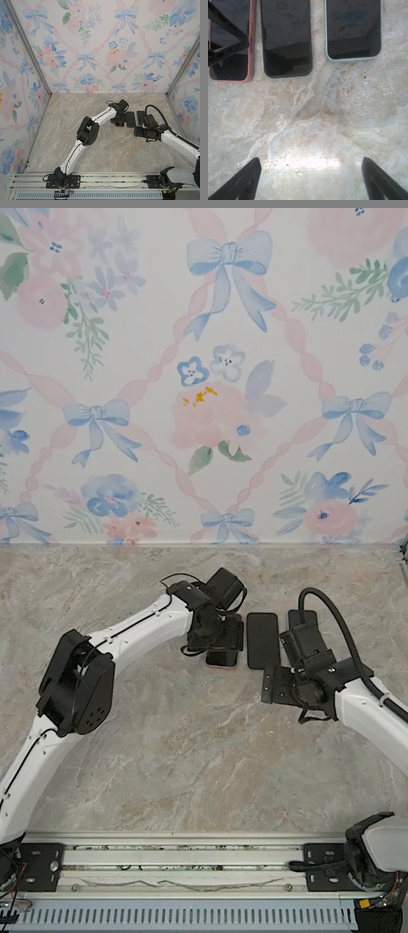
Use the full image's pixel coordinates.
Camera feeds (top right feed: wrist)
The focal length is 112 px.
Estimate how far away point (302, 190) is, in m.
0.17
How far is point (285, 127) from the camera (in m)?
0.18
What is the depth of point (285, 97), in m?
0.17
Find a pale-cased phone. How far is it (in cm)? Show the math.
Pixel: (353, 29)
Edges: (326, 31), (381, 31)
Size in the image = 381 - 326 = 55 px
Actual size: about 7.0 cm
Distance from the camera = focal length * actual size / size in the image = 112 * 7.0 / 55 = 14.3 cm
